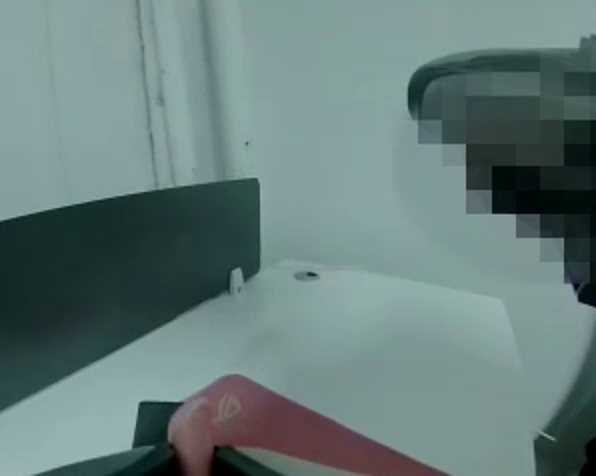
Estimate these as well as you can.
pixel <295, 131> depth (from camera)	0.91 metres.
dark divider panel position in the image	<35, 311>
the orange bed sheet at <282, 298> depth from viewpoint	Not visible.
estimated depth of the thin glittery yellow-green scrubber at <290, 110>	Not in the image.
